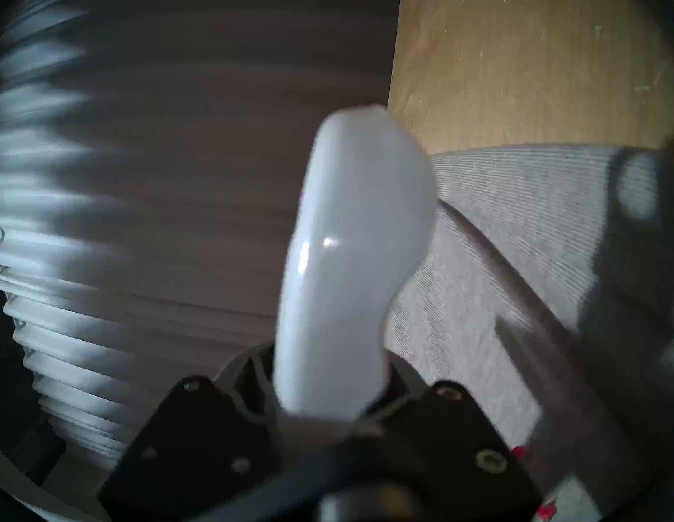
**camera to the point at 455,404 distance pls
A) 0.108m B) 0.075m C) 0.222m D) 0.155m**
B

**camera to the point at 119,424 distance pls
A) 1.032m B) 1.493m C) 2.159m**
B

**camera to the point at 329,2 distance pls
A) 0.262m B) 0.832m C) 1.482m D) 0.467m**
B

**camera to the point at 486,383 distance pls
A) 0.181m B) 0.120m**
B

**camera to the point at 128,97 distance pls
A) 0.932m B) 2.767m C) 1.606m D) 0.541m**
A

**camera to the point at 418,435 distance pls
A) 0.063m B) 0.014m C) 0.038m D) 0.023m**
A

